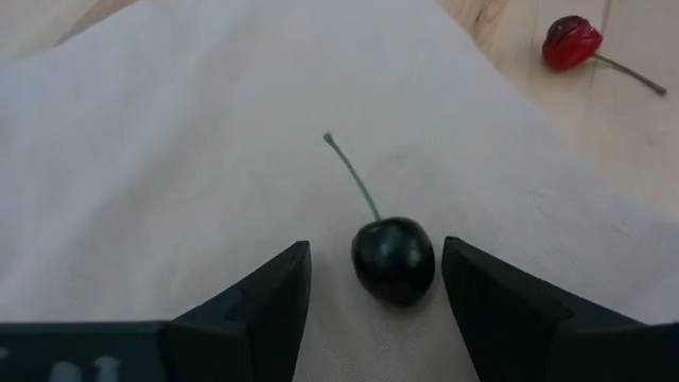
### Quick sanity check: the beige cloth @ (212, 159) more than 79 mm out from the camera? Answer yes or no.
yes

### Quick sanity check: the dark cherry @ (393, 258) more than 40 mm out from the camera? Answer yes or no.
yes

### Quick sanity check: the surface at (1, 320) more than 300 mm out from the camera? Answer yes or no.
no

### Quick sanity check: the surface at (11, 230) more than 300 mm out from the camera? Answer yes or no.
no

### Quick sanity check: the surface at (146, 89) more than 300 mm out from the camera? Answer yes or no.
no

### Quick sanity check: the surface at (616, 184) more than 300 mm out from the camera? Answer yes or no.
no

